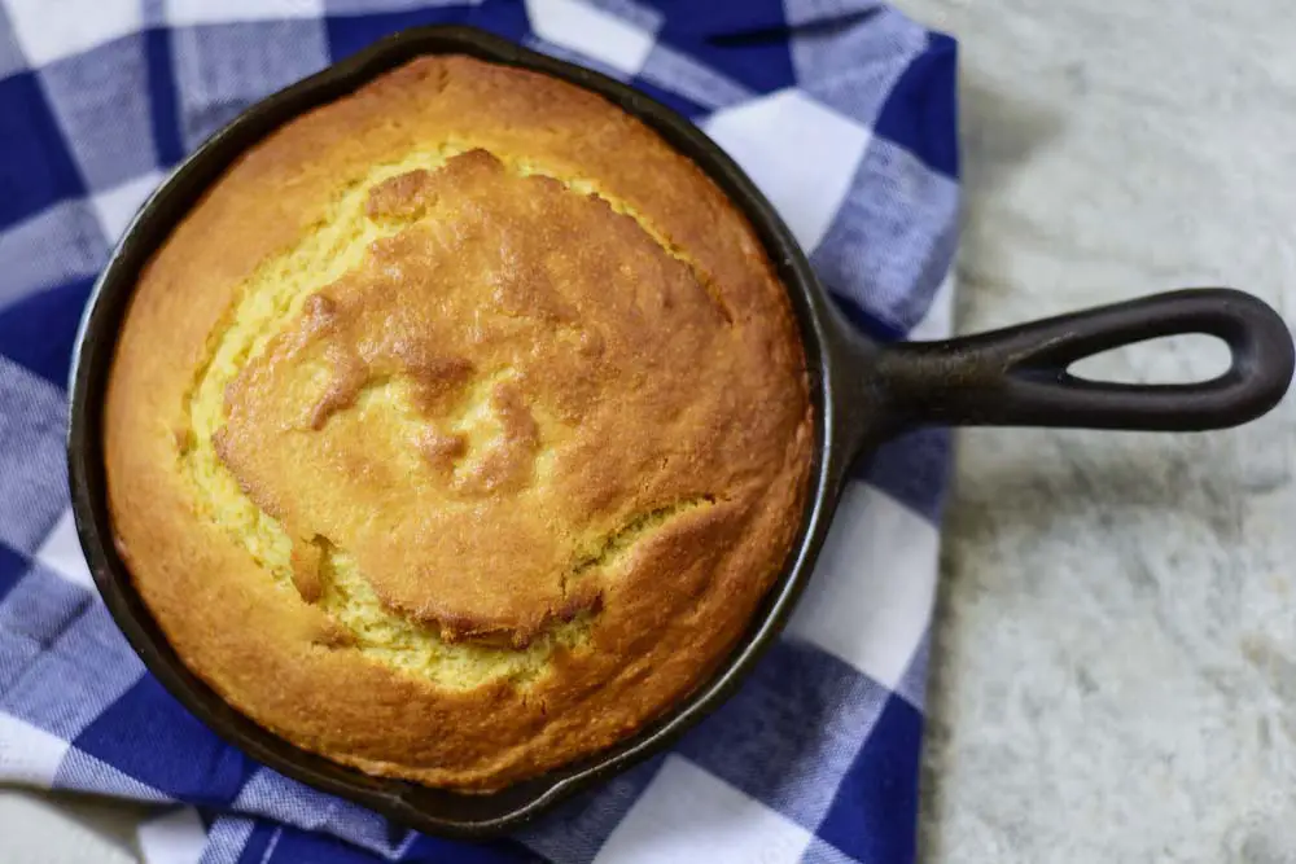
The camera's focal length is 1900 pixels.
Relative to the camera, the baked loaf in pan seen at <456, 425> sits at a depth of 553 millimetres.
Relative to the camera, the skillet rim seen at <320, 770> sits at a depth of 583 millimetres.
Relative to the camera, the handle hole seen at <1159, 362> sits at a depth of 710 millimetres.
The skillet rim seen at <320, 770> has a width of 251 millimetres.
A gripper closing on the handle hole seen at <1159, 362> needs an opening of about 17 millimetres.
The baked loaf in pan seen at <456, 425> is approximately 210 millimetres in width.
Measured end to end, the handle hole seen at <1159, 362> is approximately 61 millimetres.
